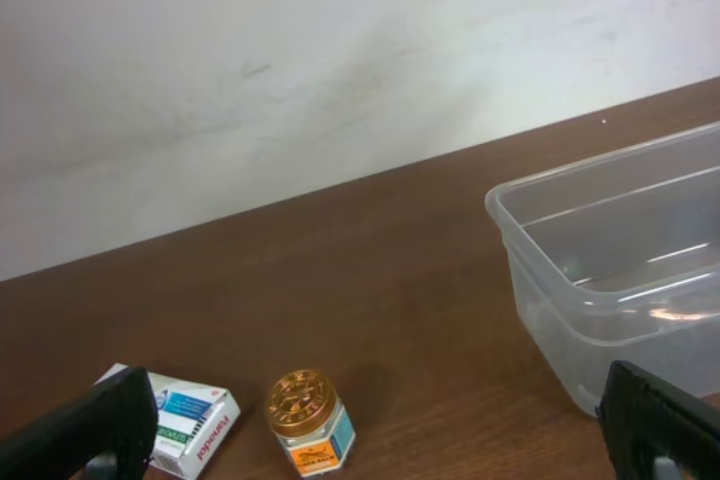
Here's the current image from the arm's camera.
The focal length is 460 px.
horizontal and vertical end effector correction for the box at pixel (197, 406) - Left 0.122 m; down 0.167 m
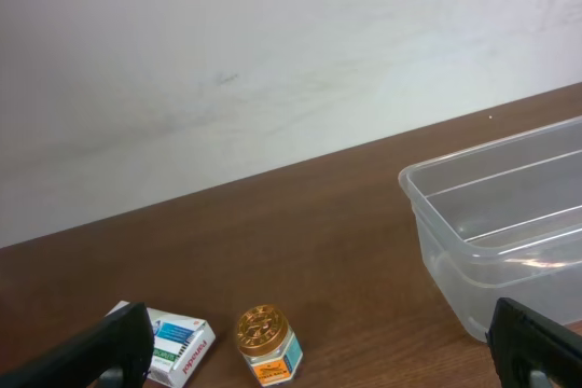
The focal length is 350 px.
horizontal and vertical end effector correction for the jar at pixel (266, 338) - Left 0.041 m; down 0.132 m
